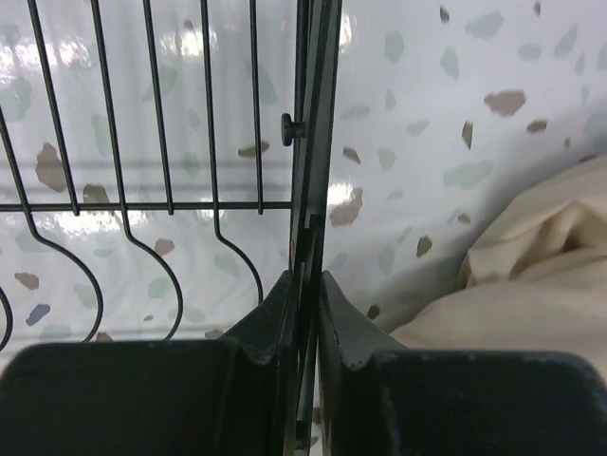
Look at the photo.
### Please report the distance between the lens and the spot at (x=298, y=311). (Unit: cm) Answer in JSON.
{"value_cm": 11.0}

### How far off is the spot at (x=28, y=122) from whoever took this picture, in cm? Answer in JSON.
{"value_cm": 15.1}

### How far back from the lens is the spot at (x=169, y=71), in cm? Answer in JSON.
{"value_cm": 15.0}

